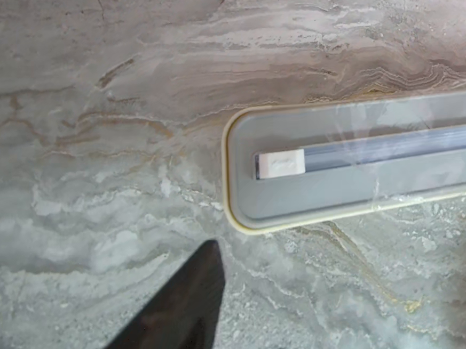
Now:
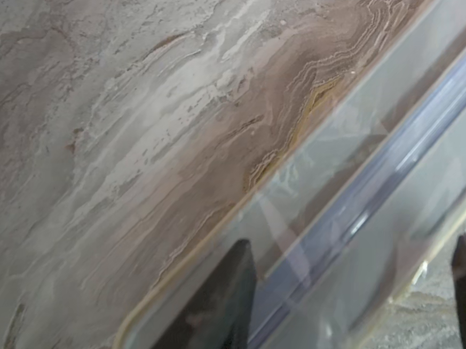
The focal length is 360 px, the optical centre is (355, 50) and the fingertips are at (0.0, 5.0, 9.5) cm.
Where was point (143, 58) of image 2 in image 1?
out of view
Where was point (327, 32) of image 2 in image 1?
[401, 60]
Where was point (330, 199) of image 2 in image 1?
[388, 134]
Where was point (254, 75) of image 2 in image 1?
[347, 49]
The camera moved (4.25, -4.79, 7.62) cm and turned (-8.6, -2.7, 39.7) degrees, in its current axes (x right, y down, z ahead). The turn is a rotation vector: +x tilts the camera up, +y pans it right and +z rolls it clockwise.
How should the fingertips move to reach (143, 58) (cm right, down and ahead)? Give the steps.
Same point in image 1: out of view, so can't triangulate
Estimated depth: about 17.9 cm
Right of the camera = (x - centre x) * depth / focal length = (143 - 355) * 17.9 / 360 = -10.5 cm
Down from the camera = (y - centre y) * depth / focal length = (58 - 50) * 17.9 / 360 = 0.4 cm
From the fingertips = (right, down, depth) - fingertips = (-10.5, 0.4, 17.9) - (0.0, 5.0, 9.5) = (-10.5, -4.6, 8.4) cm
Between the fingers? no
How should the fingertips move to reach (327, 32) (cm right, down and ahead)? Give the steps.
Same point in image 1: (401, 60)
Lens distortion: small
With the camera's turn undone = (401, 60) rotated by (8.6, 2.7, -39.7) degrees = (395, -28)
Shift in x = 395 - 327 = 68 px
Pixels from centre = 395 - 355 = 40 px
Depth = (focal length * move right - pixels from centre * move ahead) / shift = (360 * 4.25 - 40 * 7.62) / 68 = (1530 - 304.8) / 68 = 1225.2 / 68 = 18.0 cm
Right of the camera = (x - centre x) * depth / focal length = (327 - 355) * 18.0 / 360 = -1.4 cm
Down from the camera = (y - centre y) * depth / focal length = (32 - 50) * 18.0 / 360 = -0.9 cm
From the fingertips = (right, down, depth) - fingertips = (-1.4, -0.9, 18.0) - (0.0, 5.0, 9.5) = (-1.4, -5.9, 8.5) cm
Between the fingers? no
